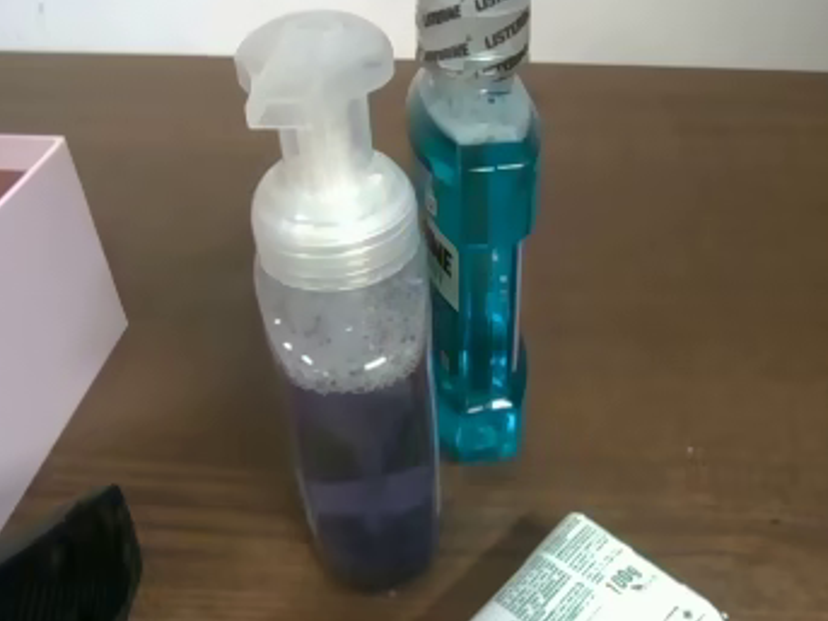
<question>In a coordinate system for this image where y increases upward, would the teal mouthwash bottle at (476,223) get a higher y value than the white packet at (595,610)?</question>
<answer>Yes</answer>
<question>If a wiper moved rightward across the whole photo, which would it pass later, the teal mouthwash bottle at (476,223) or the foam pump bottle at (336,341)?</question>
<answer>The teal mouthwash bottle</answer>
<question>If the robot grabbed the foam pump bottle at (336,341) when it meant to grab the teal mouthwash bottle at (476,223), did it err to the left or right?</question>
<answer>Left</answer>
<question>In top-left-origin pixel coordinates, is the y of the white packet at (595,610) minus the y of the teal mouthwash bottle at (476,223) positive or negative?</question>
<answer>Positive</answer>
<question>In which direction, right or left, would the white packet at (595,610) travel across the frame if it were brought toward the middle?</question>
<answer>Left</answer>
